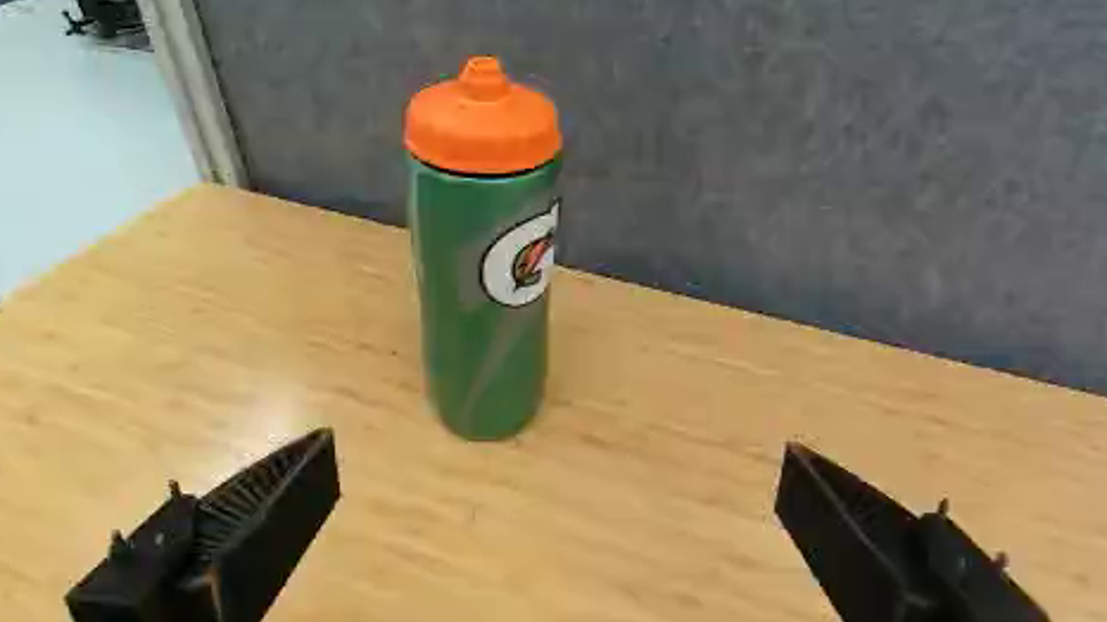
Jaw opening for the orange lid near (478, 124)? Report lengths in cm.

About 6.5 cm.

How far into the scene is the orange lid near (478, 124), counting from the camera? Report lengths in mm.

About 237 mm.

